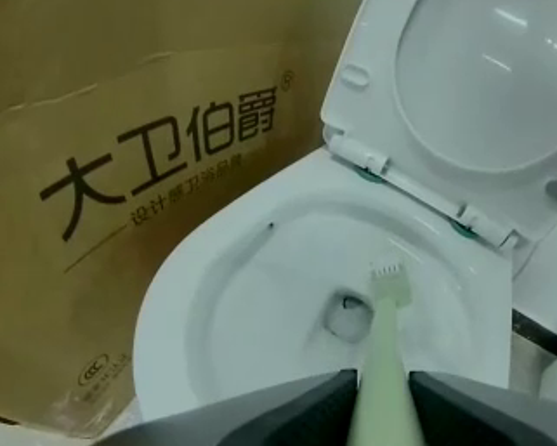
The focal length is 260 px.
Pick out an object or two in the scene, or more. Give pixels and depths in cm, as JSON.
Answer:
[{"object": "toilet bowl", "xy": [228, 290], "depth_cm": 30.2}]

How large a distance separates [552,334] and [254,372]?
36.46 inches

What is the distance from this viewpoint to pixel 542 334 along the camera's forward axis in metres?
0.511

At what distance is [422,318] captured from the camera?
1.051 ft

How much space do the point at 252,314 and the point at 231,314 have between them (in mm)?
33

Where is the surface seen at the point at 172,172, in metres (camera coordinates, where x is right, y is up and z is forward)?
(-0.134, 0.063, 0.347)

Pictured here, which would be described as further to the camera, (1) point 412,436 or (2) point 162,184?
(2) point 162,184

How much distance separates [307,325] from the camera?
1.285 feet

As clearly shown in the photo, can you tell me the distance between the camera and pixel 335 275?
0.424 meters

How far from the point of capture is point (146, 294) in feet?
0.741

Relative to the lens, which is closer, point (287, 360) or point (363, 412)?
point (363, 412)

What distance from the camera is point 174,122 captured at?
311 millimetres

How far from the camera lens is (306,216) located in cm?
38.0

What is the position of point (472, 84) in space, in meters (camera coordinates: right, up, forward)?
(0.210, 0.174, 0.234)

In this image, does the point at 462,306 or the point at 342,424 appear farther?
the point at 462,306

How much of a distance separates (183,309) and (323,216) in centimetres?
23.6

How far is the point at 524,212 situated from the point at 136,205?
1.577 feet

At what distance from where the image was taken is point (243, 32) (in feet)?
0.977
